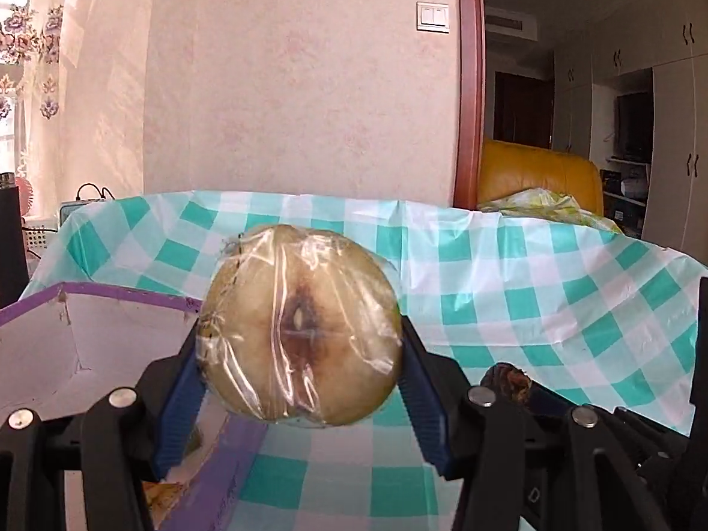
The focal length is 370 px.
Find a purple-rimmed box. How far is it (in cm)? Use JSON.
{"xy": [50, 354], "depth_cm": 32.5}
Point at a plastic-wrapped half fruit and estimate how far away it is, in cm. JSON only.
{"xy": [300, 332], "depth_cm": 9.8}
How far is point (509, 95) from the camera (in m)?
4.100
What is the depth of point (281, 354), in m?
0.097
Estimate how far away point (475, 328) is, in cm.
51.5
